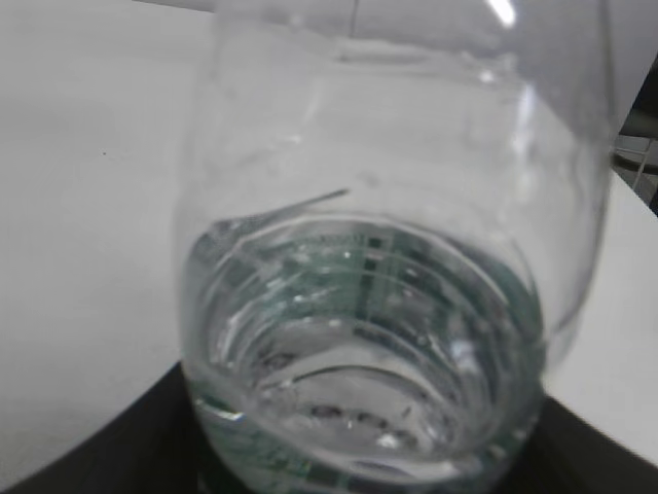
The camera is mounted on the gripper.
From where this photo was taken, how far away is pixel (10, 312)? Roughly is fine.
7 in

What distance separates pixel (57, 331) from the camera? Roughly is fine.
7 in

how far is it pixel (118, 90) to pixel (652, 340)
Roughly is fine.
14 in

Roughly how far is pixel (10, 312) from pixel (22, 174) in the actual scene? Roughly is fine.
4 in

